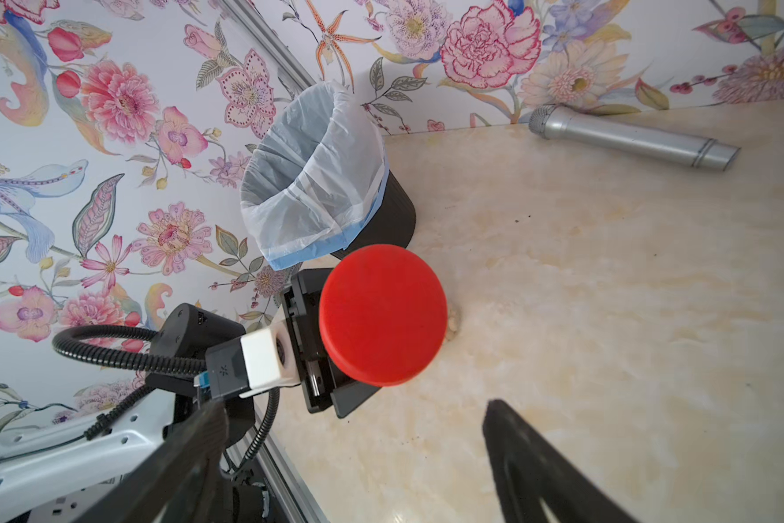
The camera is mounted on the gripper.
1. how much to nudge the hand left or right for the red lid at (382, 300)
1.4 cm right
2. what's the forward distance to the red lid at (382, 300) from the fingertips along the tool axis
6.3 cm
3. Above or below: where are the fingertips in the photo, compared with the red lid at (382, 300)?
below
